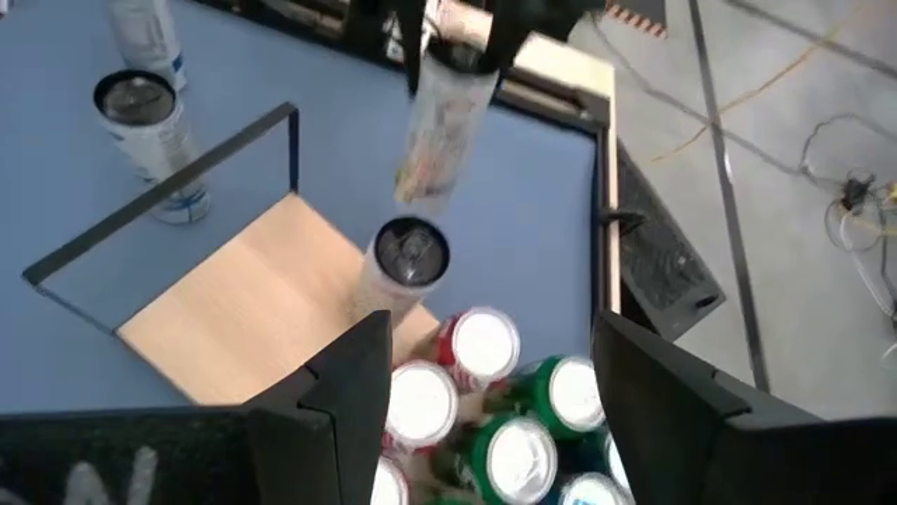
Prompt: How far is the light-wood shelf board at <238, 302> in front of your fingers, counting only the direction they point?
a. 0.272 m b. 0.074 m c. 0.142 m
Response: a

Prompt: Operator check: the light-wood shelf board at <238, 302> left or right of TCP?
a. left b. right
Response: a

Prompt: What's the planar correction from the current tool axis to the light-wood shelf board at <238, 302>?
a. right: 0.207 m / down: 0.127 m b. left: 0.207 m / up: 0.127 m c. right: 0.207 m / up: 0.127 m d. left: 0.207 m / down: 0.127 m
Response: d

